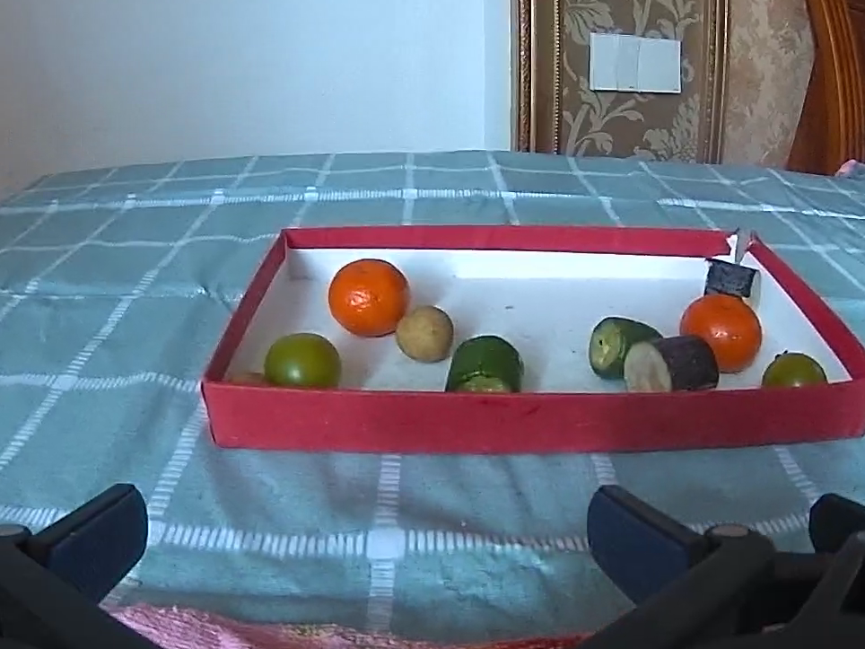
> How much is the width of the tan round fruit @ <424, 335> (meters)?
Probably around 0.028 m.
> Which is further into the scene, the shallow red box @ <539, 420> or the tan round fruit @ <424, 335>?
That's the tan round fruit.
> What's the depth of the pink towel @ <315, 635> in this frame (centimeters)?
That's 18.7 cm.
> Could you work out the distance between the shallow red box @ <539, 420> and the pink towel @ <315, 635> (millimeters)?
Approximately 125 mm.
